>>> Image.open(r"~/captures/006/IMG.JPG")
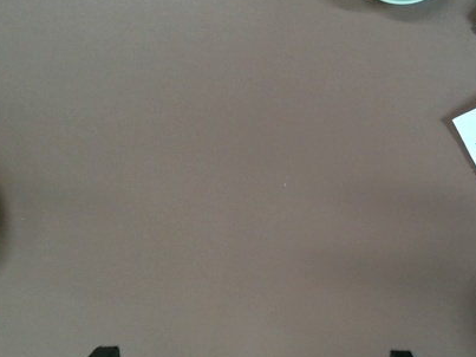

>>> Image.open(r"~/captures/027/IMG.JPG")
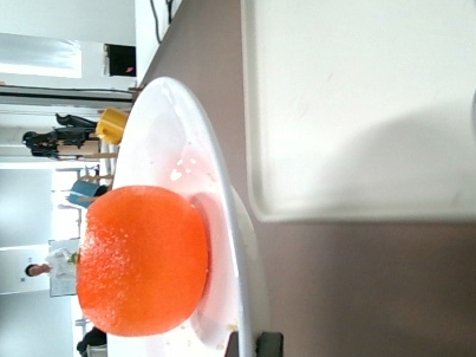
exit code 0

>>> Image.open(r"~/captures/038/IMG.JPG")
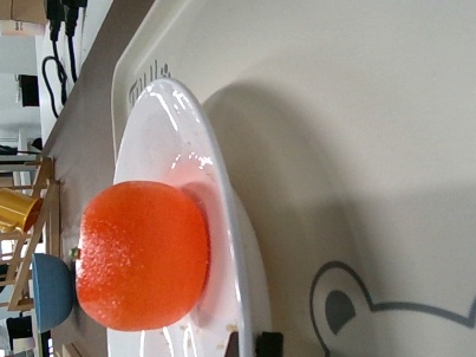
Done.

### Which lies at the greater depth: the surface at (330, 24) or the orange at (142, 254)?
The orange at (142, 254)

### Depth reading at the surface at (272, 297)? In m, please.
0.193 m

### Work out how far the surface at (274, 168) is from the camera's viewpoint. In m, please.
0.190 m

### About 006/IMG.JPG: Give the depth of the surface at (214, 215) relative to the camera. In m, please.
0.569 m

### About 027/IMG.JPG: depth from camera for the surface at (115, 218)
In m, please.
0.202 m

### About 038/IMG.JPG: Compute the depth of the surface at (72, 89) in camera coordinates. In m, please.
0.707 m

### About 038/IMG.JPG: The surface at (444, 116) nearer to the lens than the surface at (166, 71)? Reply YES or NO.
YES

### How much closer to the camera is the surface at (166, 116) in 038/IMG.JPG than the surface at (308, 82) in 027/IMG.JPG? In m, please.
0.103 m

